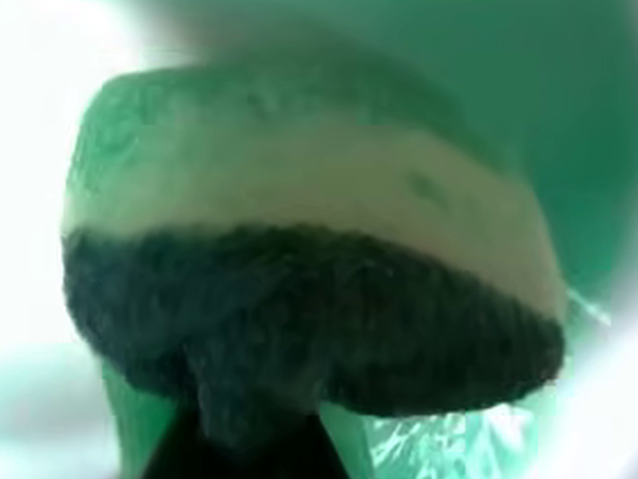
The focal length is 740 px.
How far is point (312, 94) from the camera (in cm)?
8.8
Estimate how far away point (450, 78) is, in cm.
9.4
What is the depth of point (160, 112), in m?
0.08
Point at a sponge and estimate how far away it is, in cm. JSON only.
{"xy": [271, 230], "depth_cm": 8.4}
